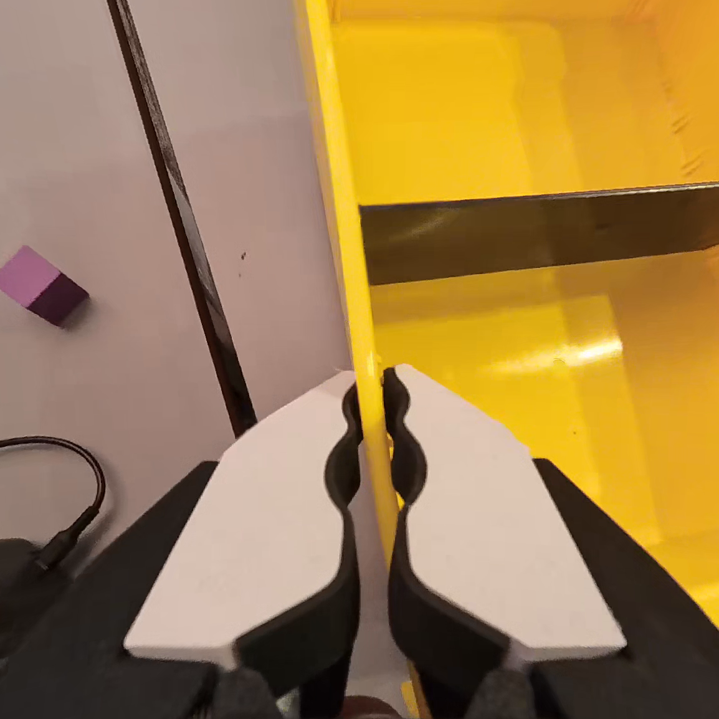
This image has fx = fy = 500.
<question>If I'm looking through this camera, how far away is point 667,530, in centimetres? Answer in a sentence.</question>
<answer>From where the picture was taken, point 667,530 is about 21.2 cm away.</answer>
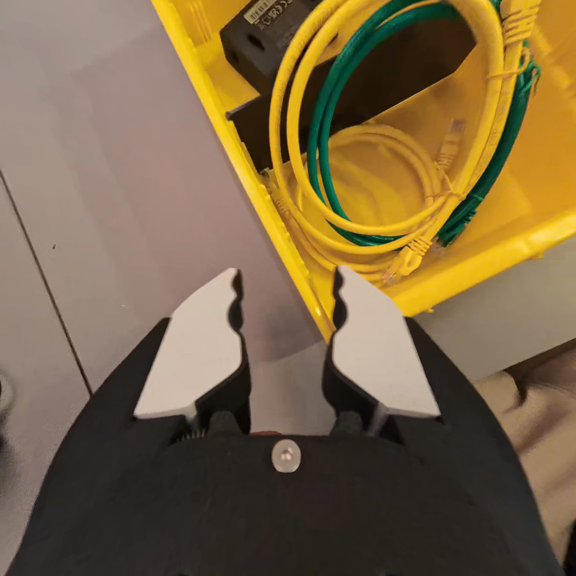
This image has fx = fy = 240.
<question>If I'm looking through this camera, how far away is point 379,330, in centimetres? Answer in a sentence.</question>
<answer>From where the picture was taken, point 379,330 is about 8.4 cm away.</answer>
